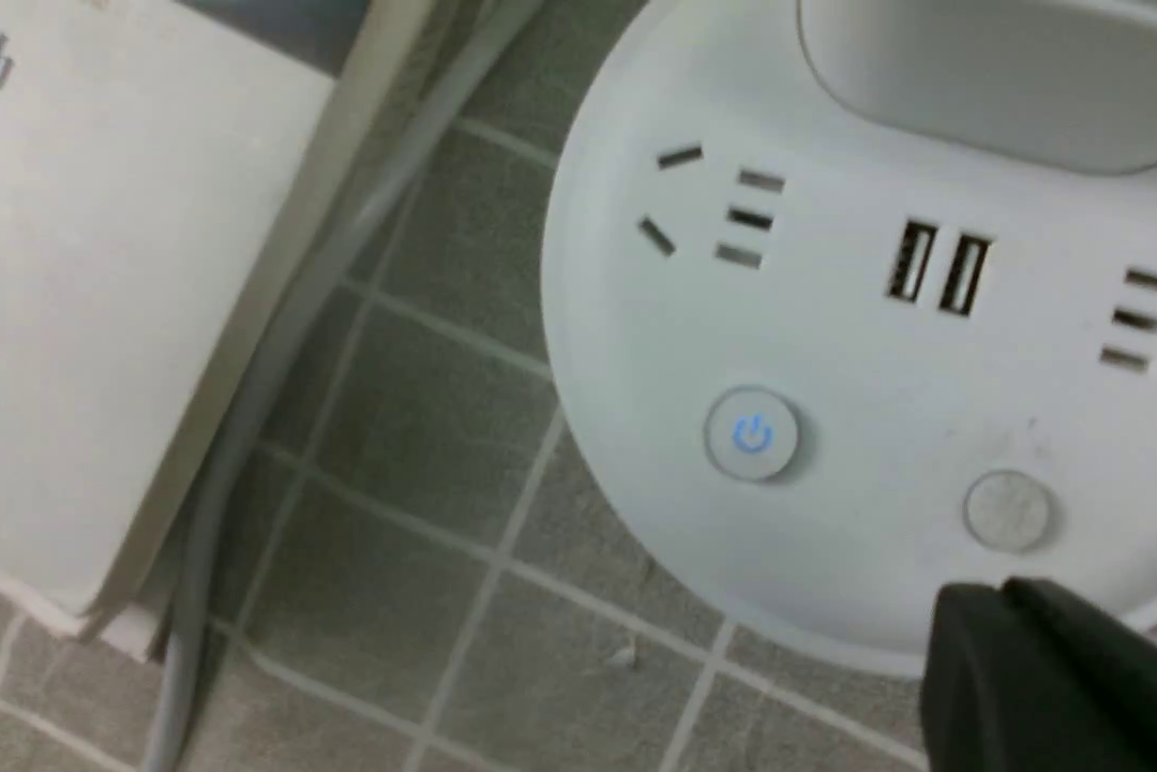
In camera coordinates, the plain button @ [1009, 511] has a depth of 15.7 cm.
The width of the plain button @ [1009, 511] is 1.4 cm.
